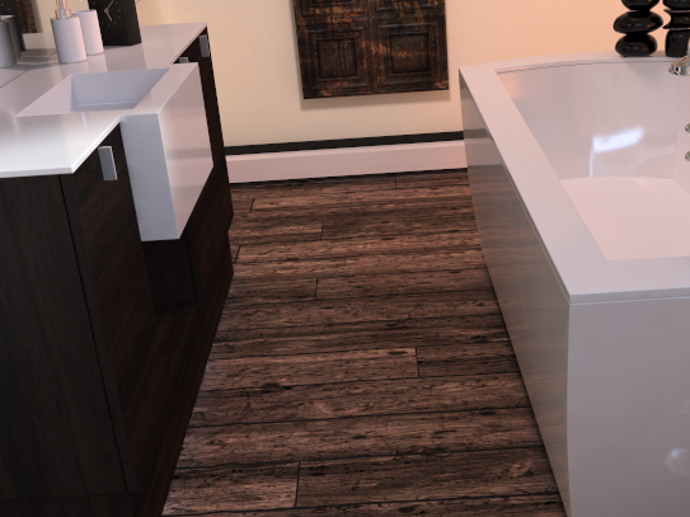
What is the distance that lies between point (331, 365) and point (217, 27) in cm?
234

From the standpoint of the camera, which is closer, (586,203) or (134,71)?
(134,71)

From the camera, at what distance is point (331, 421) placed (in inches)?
111

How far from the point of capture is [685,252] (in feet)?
9.62

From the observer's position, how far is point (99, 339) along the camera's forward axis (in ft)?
6.63

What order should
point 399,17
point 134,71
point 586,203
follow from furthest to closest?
point 399,17, point 586,203, point 134,71

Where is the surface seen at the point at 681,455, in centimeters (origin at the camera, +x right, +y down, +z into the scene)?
(59, 34, 194)

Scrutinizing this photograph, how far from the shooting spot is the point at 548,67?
365cm

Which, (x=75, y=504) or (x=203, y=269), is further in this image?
(x=203, y=269)

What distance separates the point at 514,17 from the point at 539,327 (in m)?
3.10

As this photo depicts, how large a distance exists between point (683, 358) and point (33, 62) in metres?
1.93

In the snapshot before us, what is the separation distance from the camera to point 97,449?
6.94 ft

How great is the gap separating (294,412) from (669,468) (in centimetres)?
115

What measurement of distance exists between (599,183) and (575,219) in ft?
5.21

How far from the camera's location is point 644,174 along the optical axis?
3.63m

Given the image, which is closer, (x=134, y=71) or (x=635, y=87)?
(x=134, y=71)

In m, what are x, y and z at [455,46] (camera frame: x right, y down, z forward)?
(0.49, -0.93, 5.02)

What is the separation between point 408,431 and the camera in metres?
2.73

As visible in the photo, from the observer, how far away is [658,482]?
1.99m

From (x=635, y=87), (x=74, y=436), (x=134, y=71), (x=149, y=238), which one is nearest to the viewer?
(x=74, y=436)

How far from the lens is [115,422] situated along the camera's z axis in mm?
2091

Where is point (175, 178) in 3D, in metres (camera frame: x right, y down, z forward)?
(-0.36, -0.17, 2.41)

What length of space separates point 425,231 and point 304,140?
3.82 feet
